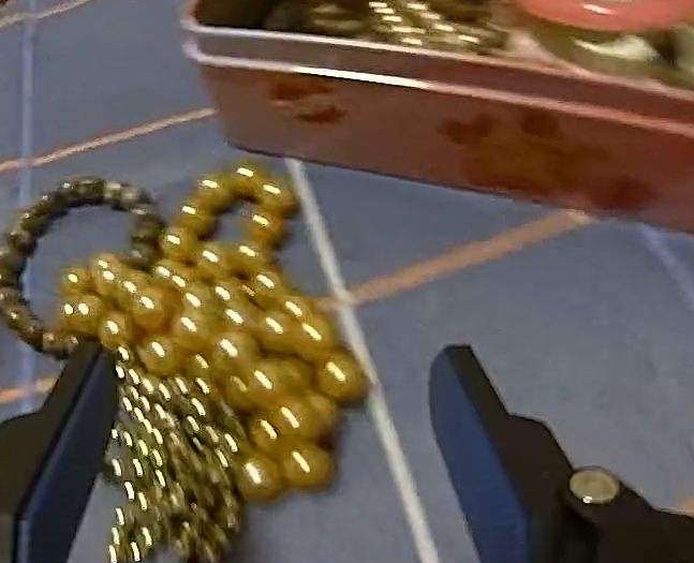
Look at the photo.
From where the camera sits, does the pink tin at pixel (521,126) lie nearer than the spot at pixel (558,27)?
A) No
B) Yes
B

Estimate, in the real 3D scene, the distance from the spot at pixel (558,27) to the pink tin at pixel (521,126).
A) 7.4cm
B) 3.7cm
A

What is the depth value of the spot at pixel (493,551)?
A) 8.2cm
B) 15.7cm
A

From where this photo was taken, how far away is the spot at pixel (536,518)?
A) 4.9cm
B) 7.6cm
B

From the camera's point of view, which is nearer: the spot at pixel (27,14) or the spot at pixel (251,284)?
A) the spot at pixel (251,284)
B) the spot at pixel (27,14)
A

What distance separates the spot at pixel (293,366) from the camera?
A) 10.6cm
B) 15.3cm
B

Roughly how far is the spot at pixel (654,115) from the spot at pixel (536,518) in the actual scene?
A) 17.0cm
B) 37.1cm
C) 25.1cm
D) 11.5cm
D

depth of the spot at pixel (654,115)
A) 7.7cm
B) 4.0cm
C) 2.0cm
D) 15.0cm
D

